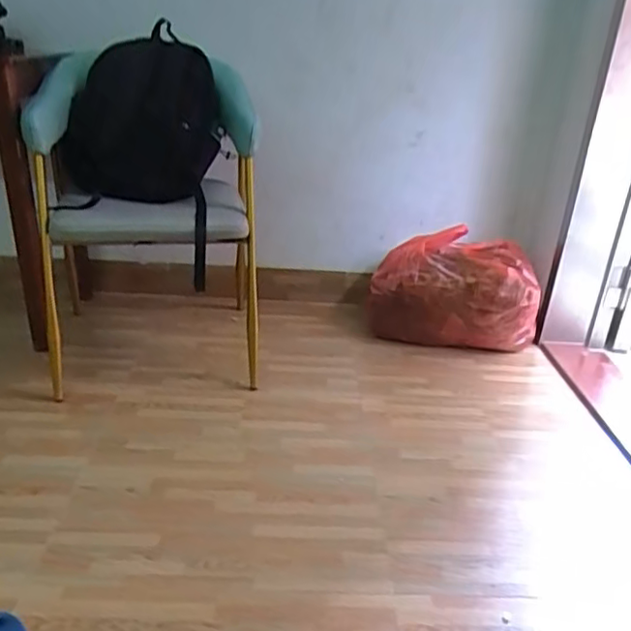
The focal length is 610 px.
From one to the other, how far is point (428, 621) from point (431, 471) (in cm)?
36.4

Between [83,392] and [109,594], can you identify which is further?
[83,392]

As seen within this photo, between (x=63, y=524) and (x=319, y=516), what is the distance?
1.510ft

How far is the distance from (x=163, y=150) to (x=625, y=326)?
1489 millimetres

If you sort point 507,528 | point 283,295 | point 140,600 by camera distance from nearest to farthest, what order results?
point 140,600, point 507,528, point 283,295

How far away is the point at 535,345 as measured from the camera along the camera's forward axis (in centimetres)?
185.6

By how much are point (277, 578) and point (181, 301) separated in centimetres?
109.7

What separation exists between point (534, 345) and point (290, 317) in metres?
0.746

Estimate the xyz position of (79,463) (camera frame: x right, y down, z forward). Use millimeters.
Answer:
(-467, 292, 1205)

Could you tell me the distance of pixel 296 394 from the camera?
4.961 feet

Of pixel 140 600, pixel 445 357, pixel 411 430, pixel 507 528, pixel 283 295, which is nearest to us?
pixel 140 600

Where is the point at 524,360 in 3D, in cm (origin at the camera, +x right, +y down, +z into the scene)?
(61.0, 13.2, 177.9)

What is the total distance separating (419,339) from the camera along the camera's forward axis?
1811mm

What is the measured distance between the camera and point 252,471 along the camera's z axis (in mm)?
1232

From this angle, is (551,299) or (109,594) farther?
(551,299)

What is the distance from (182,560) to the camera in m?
1.015

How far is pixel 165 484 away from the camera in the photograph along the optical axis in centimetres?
116.0

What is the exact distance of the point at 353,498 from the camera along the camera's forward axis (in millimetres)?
1181

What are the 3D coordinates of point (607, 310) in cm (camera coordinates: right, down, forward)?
(85.9, -1.6, 179.1)

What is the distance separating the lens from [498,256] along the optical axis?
176.1cm

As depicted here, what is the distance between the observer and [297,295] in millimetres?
1980

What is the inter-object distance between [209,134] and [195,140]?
4.92 inches

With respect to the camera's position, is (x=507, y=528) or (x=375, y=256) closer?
(x=507, y=528)
